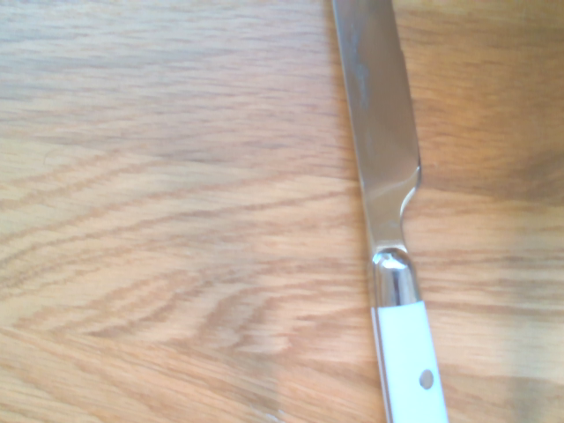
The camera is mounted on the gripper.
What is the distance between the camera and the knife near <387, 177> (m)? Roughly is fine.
The knife near <387, 177> is at a depth of 0.14 meters.
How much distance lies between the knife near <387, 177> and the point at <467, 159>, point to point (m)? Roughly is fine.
Measured in 3D, the distance from the knife near <387, 177> to the point at <467, 159> is 0.02 meters.
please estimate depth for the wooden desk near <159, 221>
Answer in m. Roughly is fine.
In camera coordinates, the wooden desk near <159, 221> has a depth of 0.14 meters.
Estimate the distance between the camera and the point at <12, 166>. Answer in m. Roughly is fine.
The point at <12, 166> appears at a camera distance of 0.14 meters.
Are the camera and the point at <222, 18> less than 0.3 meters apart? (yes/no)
yes
